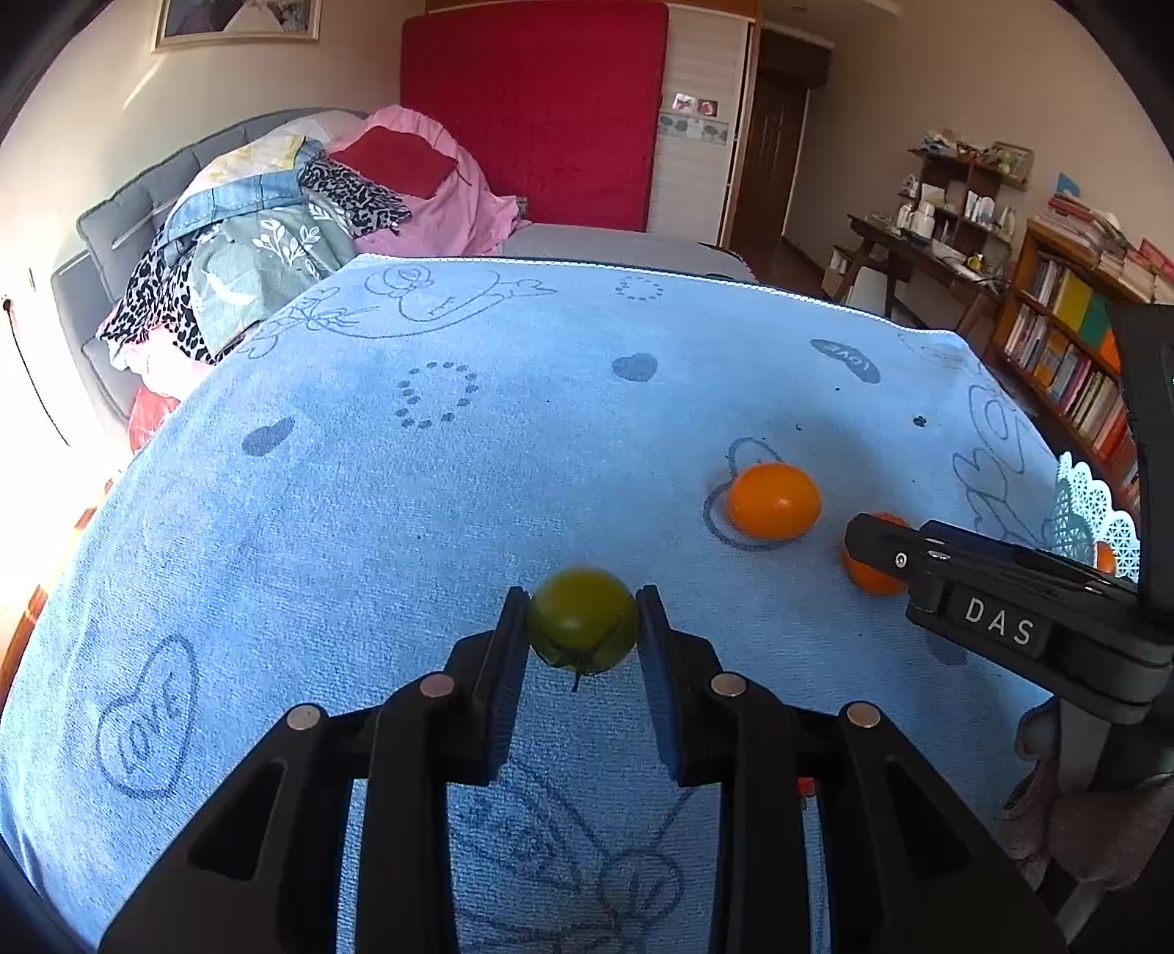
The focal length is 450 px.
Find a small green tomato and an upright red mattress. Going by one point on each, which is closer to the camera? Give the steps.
Small green tomato: pixel (583, 619), depth ≈ 10.9 cm
Upright red mattress: pixel (536, 110), depth ≈ 213.7 cm
Comparison: 10.9 < 213.7
Closer to the camera: small green tomato
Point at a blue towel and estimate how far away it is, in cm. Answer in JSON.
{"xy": [411, 514], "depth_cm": 18.9}
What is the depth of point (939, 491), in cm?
23.2
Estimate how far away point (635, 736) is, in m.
0.13
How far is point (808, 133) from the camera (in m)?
3.39
